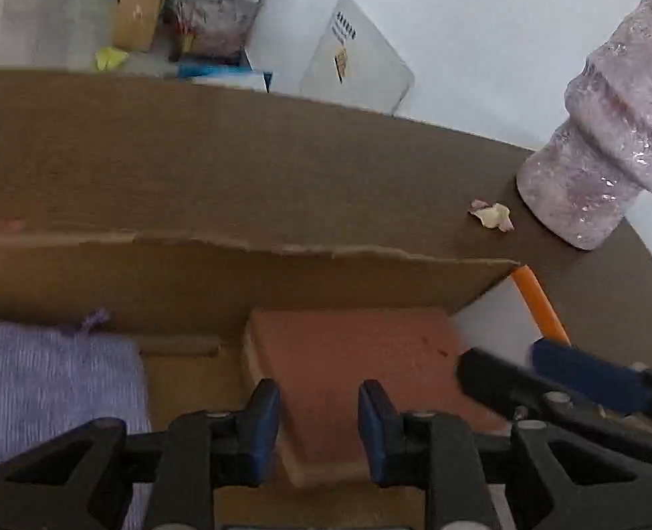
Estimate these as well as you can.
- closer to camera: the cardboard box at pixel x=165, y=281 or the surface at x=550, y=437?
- It looks like the surface at x=550, y=437 is nearer.
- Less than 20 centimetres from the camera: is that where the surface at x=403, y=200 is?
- no
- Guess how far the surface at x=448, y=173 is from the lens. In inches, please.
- Around 16.3 inches.
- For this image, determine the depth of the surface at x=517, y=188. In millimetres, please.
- 458 millimetres.
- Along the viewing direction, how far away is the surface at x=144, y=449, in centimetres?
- Looks like 8.8 centimetres.
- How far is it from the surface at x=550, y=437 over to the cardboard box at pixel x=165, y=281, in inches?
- About 5.4 inches, straight-line.
